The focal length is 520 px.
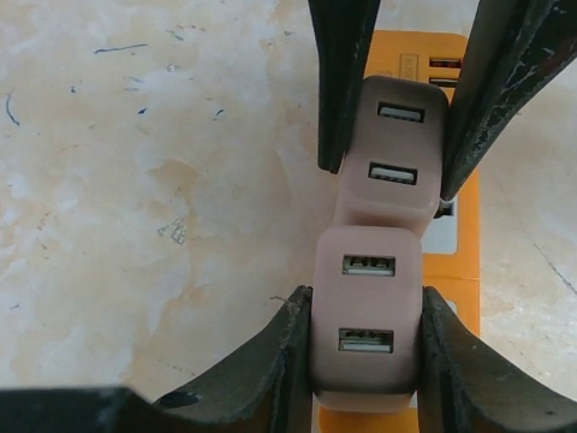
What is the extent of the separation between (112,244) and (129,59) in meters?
0.093

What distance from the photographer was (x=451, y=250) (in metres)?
0.166

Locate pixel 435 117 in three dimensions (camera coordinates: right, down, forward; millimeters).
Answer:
(39, -26, 133)

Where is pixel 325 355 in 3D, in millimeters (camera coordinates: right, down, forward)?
(8, 30, 113)

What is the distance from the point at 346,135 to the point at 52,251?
0.145 meters

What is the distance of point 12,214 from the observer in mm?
229

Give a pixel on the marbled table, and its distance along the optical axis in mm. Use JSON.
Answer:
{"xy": [29, 187], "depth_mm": 233}

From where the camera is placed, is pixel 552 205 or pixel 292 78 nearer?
pixel 552 205

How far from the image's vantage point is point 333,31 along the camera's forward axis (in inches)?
3.98

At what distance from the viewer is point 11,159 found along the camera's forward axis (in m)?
0.240

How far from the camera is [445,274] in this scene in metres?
0.163

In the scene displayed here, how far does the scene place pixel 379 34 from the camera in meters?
0.207

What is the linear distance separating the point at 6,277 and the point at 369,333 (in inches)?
6.39

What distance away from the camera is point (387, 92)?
137mm

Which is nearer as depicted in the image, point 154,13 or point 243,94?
point 243,94

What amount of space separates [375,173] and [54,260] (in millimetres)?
145

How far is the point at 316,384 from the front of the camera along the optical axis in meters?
0.111

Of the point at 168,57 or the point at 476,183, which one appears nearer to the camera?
the point at 476,183
